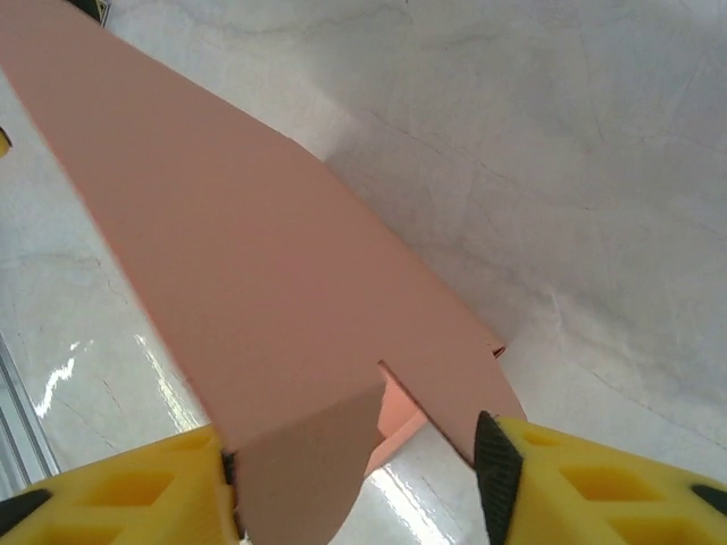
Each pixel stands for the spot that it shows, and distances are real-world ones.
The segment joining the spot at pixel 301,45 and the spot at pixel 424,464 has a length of 26.1 centimeters.
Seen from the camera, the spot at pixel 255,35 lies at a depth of 30.5 centimeters.
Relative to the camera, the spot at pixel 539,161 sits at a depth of 21.4 centimeters.
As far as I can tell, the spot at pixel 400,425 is 23.6 centimeters from the camera.
